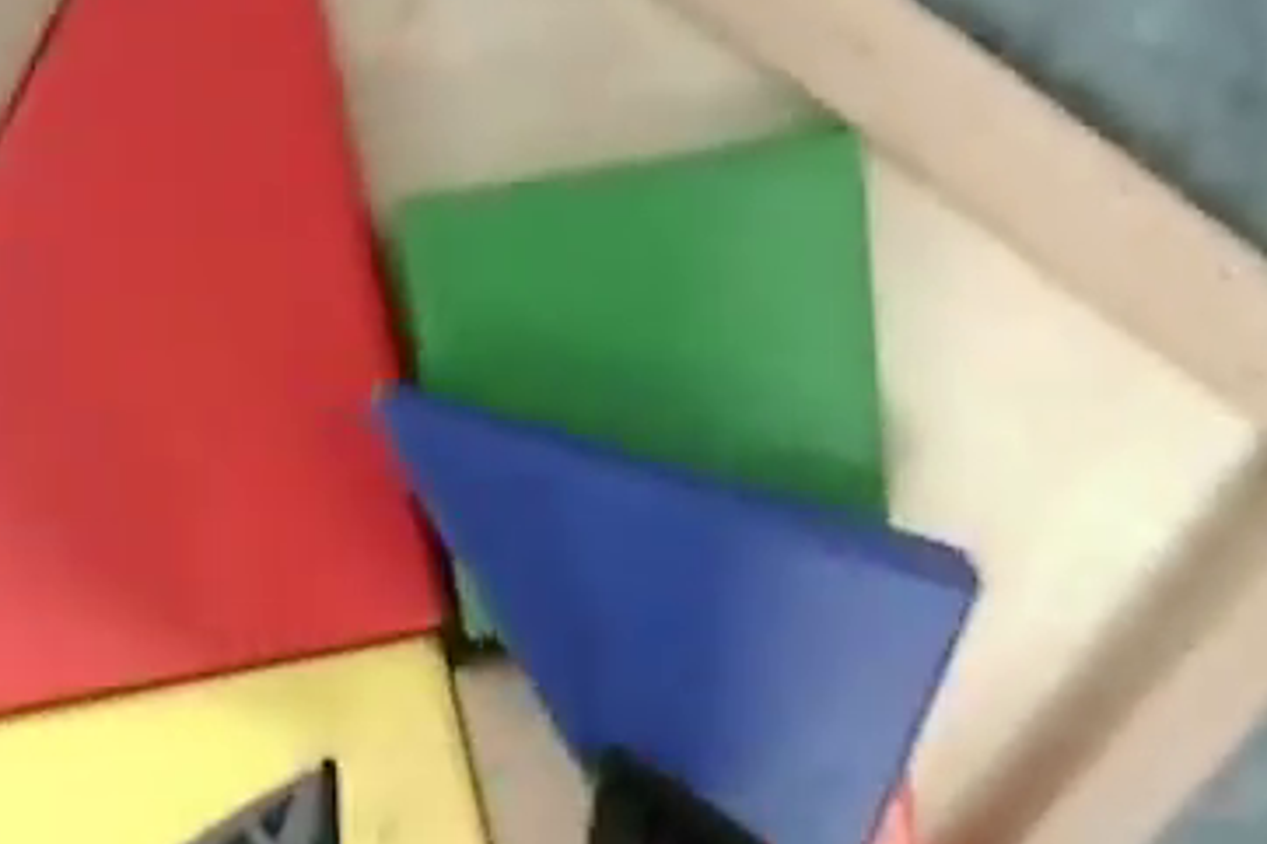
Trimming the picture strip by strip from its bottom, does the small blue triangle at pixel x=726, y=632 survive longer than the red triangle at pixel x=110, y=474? no
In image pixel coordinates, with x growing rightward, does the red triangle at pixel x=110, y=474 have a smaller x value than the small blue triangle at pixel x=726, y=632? yes
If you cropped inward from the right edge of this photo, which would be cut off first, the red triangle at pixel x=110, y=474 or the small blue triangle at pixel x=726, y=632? the small blue triangle
